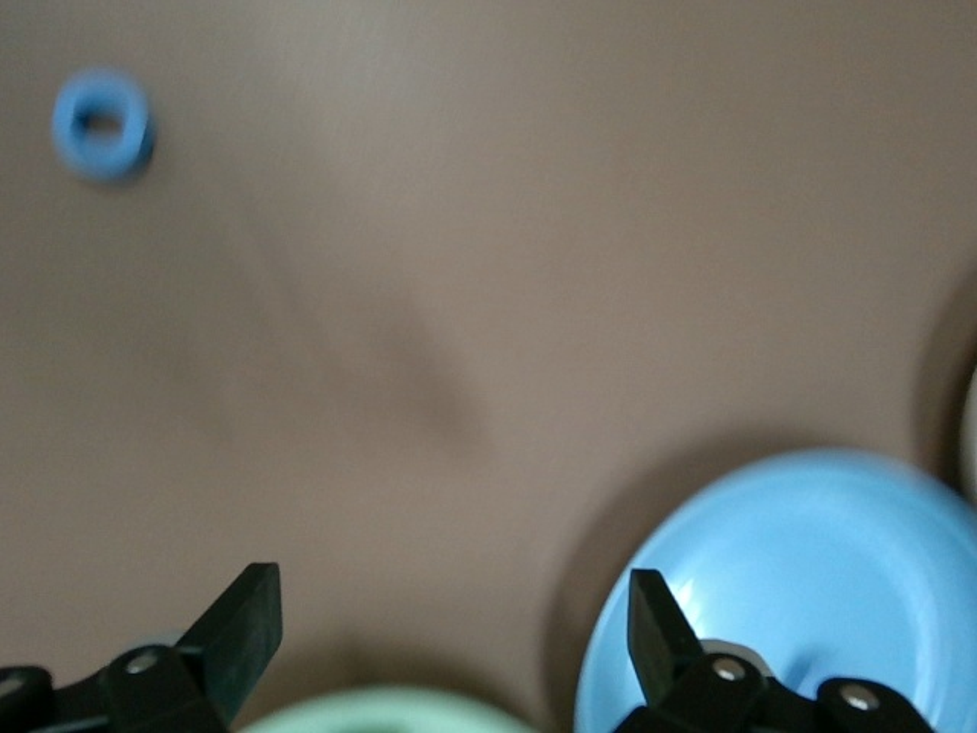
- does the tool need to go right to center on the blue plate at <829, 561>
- Yep.
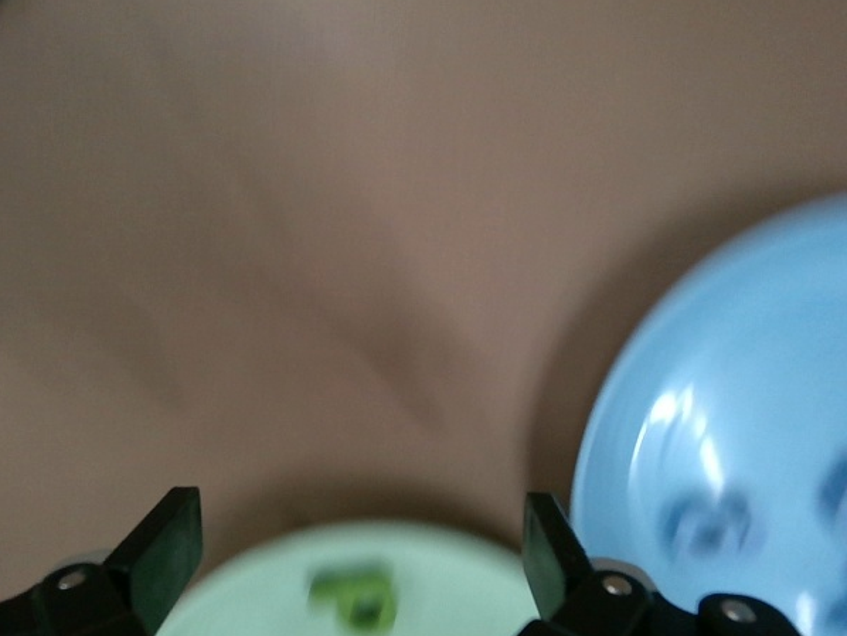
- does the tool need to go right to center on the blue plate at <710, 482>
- Yep.
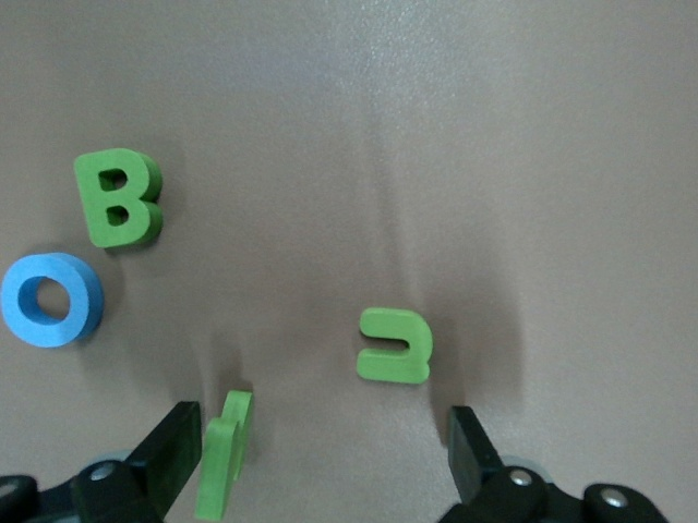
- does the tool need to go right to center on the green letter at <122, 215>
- Nope.
